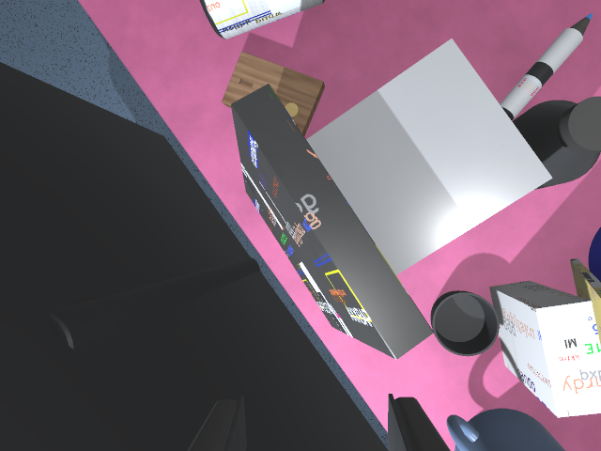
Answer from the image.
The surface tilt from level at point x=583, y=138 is 0°.
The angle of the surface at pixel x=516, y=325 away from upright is 0°.
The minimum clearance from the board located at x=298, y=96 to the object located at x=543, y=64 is 6.2 inches.
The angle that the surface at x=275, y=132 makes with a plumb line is 73°.
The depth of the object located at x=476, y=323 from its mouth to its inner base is 1.1 inches.
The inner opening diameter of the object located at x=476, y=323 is 2.1 inches.
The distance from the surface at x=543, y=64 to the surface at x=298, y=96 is 8.7 inches.
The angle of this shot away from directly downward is 9°.
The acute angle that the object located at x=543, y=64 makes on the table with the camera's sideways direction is 50°.
